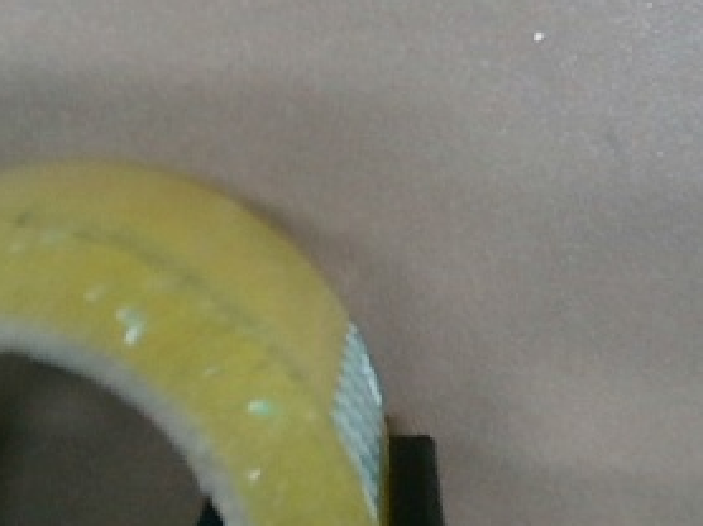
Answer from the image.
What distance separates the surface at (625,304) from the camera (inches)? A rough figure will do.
Approx. 6 in.
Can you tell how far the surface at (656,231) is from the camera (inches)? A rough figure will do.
Approx. 6 in.
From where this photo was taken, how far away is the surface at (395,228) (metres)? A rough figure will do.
Approx. 0.16 m.
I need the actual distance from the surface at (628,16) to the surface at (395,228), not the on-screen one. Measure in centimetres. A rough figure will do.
Approx. 5 cm.
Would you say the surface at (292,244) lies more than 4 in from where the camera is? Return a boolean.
True
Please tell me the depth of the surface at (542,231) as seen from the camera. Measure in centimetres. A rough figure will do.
Approx. 16 cm.
